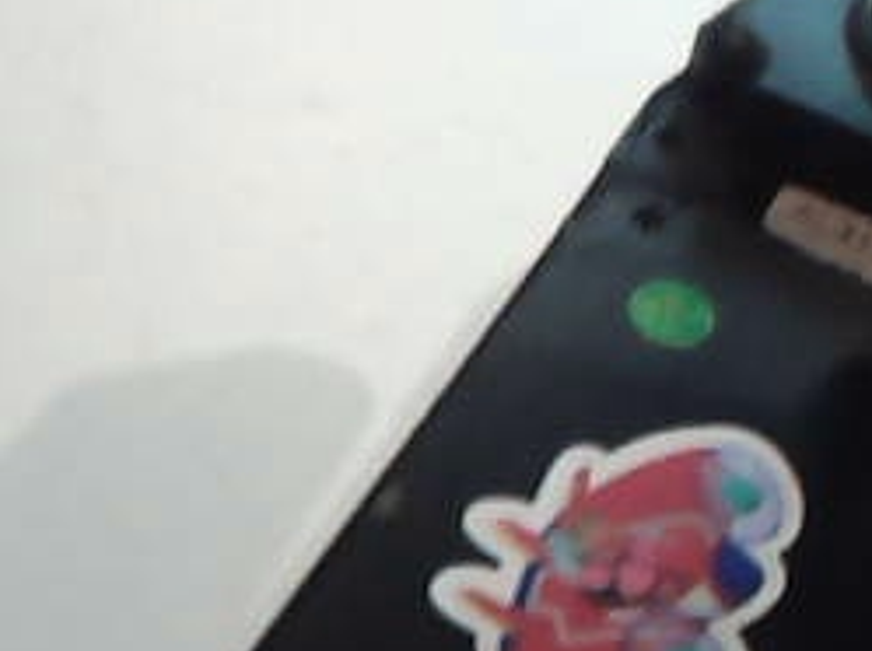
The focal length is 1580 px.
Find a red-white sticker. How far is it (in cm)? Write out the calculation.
Pixel: (621, 593)
Edges: (468, 629), (784, 584)
Apparent size = √((784 - 468)² + (629 - 584)²) = 319 px
Physical size ≈ 3.3 cm
Depth = focal length × physical size / apparent size = 1580 × 3.3 / 319 = 16.3 cm
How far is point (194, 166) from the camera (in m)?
0.22
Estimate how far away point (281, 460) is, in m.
0.19
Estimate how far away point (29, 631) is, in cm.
17.2
